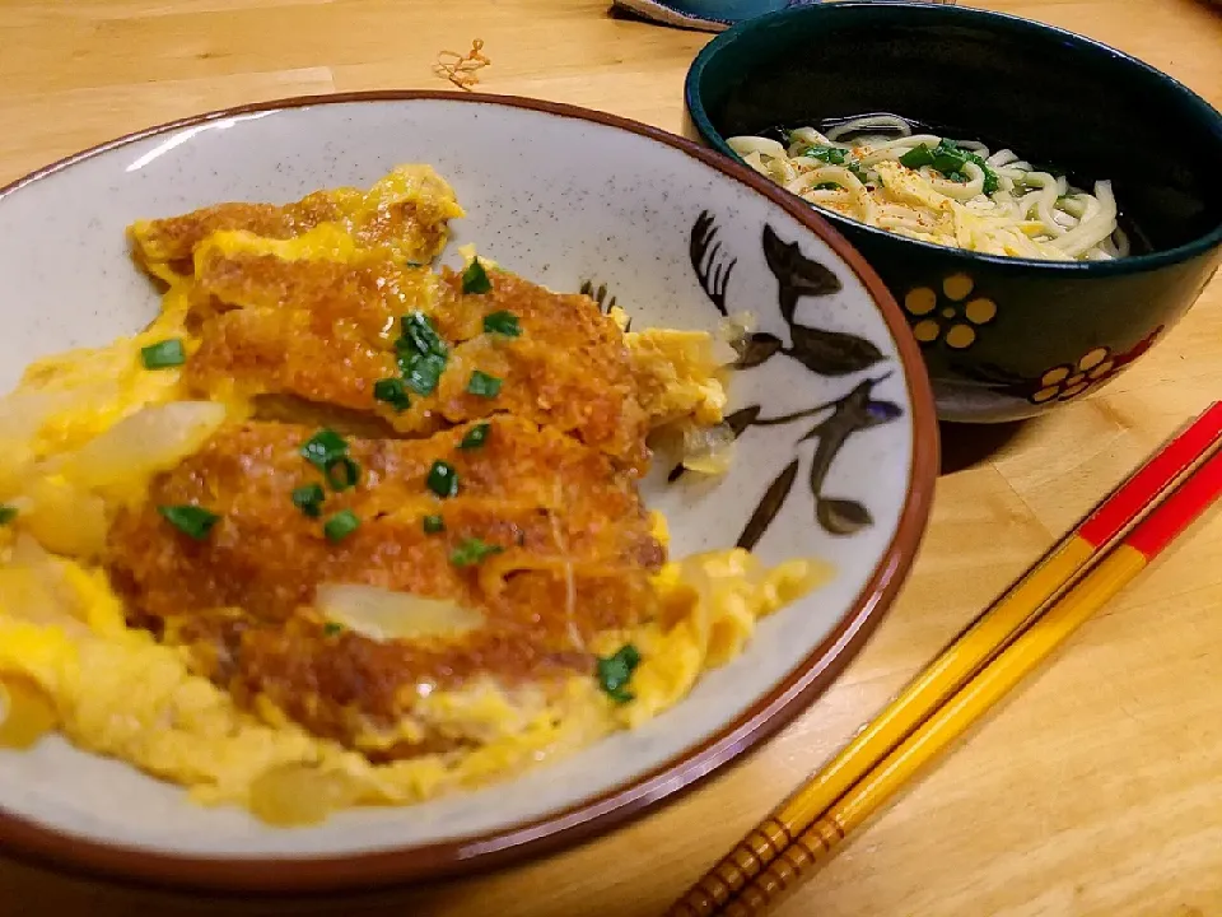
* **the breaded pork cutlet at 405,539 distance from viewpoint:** 0.30 metres.
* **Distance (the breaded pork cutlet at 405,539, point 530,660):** 0.04 metres.
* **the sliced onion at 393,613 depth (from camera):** 0.29 metres.
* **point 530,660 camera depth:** 0.29 metres.
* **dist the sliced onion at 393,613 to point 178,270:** 0.12 metres.
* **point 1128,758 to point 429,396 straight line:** 0.18 metres.
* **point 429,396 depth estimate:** 0.33 metres.
